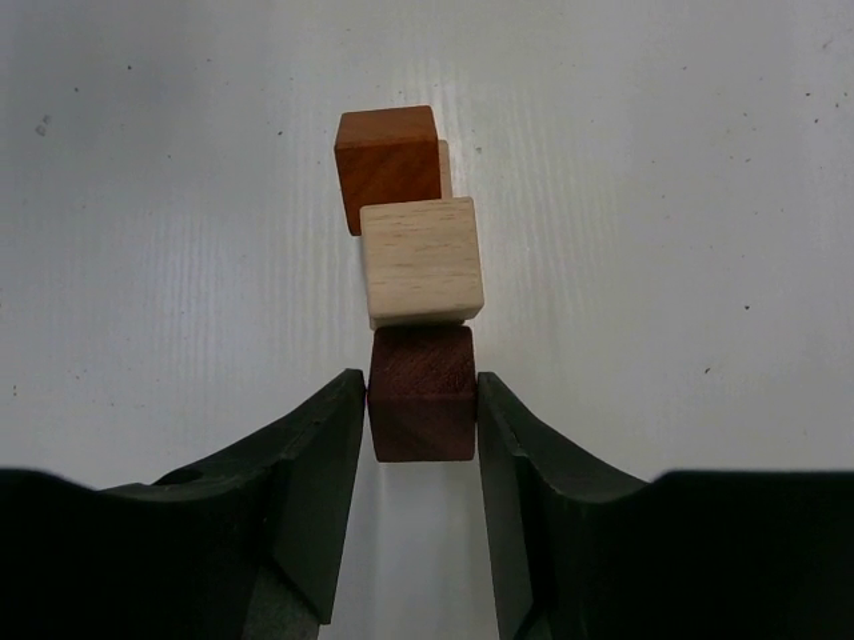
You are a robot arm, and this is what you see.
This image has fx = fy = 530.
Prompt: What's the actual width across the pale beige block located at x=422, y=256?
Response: 1.1 inches, roughly.

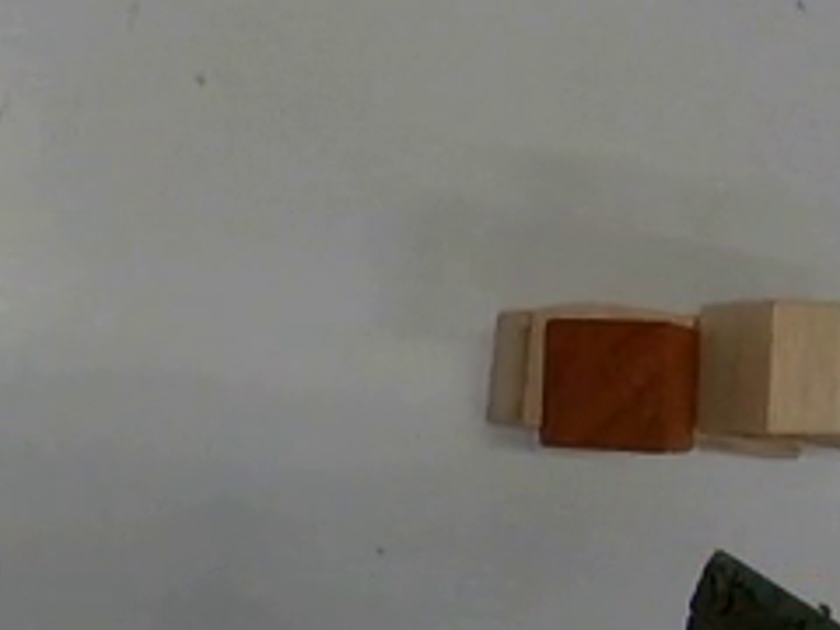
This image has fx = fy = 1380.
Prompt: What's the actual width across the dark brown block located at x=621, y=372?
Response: 1.4 inches, roughly.

